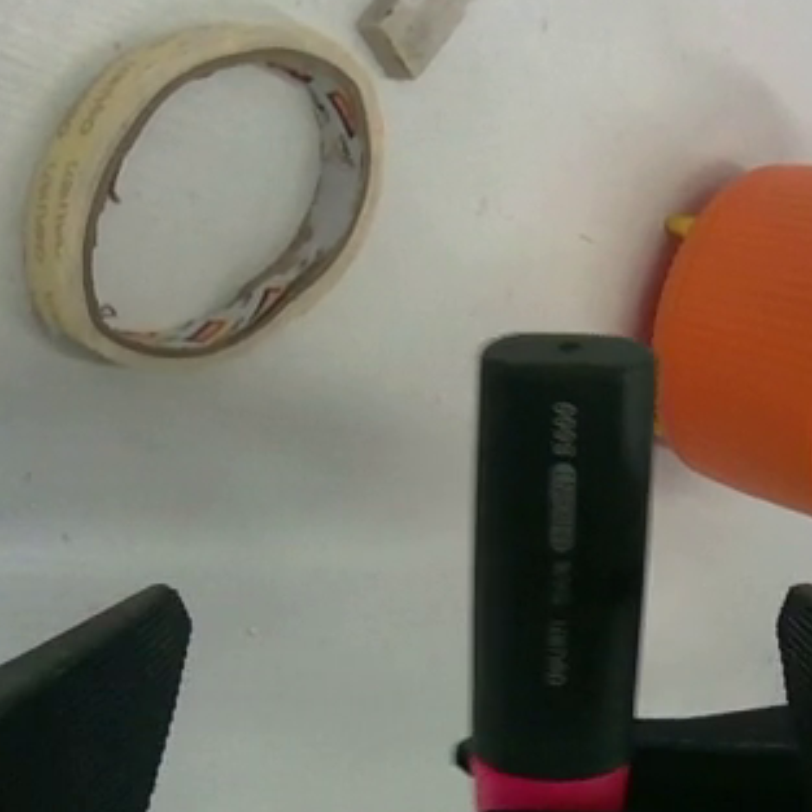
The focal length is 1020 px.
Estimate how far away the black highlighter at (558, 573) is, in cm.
15.1
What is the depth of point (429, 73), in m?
0.312
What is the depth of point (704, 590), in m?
0.566
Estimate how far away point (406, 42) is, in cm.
28.9
